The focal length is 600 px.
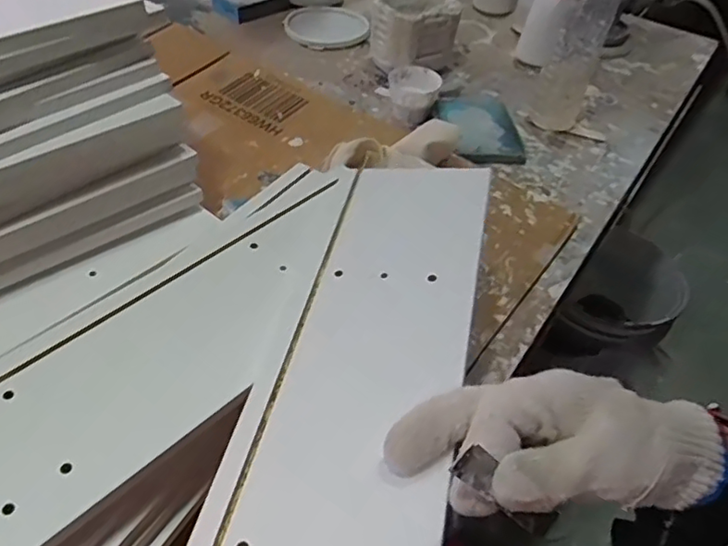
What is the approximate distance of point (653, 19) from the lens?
3.278ft

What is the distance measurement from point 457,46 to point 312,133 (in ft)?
1.160

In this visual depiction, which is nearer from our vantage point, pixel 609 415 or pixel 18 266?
pixel 609 415

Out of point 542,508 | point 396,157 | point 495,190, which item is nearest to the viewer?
point 542,508

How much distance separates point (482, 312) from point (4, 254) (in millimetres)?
405

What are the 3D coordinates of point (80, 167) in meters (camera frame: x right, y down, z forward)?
(-0.240, -0.089, 0.501)

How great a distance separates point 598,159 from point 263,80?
1.388 feet

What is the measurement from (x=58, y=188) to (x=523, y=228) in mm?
435

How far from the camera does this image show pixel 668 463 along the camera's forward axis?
11.23 inches

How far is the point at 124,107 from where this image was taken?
0.507m

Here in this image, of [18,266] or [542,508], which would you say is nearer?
[542,508]

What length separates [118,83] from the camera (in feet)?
1.641

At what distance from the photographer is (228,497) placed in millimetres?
301

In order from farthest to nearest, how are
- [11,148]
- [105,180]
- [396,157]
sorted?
[396,157], [105,180], [11,148]

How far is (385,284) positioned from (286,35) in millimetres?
601

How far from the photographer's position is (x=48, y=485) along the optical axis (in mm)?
307

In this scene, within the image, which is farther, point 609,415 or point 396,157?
point 396,157

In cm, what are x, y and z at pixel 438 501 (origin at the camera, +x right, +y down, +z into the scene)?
(3.5, 10.8, 28.2)

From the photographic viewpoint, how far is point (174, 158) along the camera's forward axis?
0.543 metres

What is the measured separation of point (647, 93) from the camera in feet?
2.800

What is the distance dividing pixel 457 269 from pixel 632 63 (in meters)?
0.687

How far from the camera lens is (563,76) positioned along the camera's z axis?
2.396ft

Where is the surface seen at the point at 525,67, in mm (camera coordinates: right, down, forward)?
(233, -297, 889)
